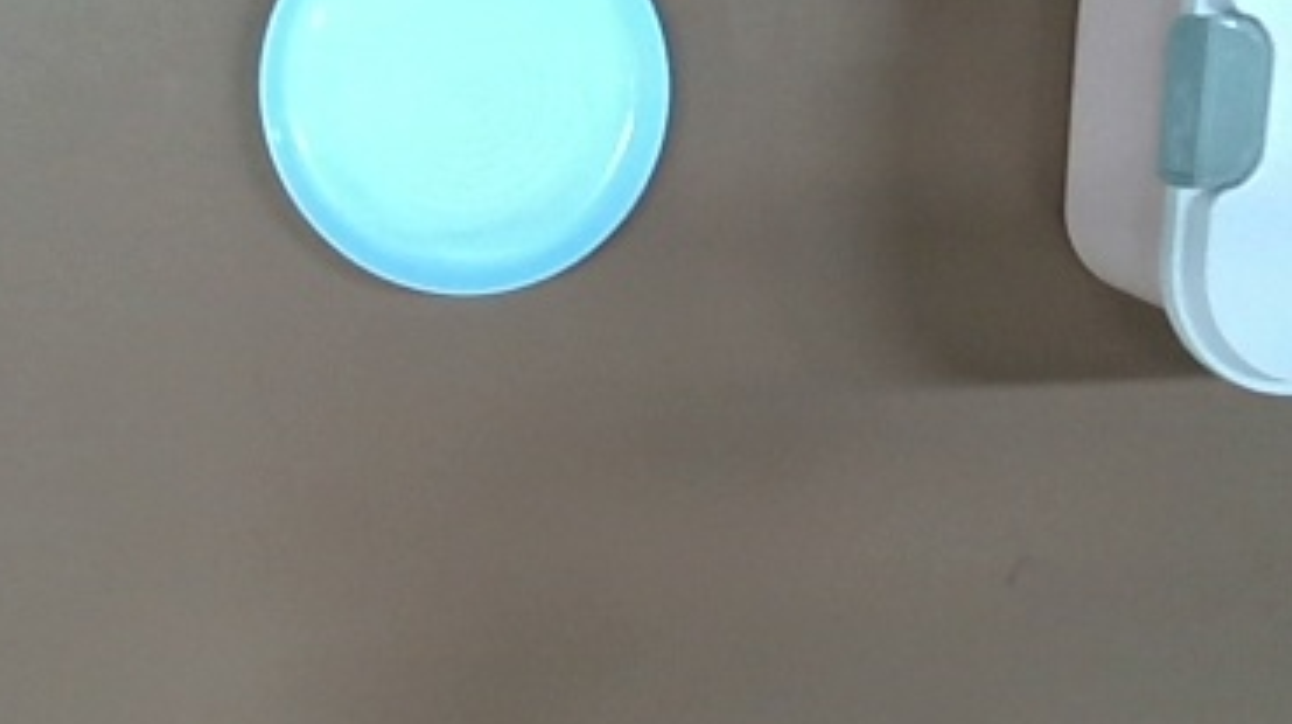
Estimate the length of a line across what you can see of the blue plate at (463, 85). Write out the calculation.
True size ~ 18.5 cm
Opposite edges: (260, 85), (667, 85)
Apparent size = 667 - 260 = 407 px
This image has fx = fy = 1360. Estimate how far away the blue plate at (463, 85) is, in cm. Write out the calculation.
Distance = focal length * true size / apparent size = 1360 * 18.5 / 407 = 61.8 cm
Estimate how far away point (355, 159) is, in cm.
63.0
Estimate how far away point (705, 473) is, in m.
0.692
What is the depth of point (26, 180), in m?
0.620
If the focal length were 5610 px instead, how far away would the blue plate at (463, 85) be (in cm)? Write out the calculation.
Distance = focal length * true size / apparent size = 5610 * 18.5 / 407 = 255.0 cm
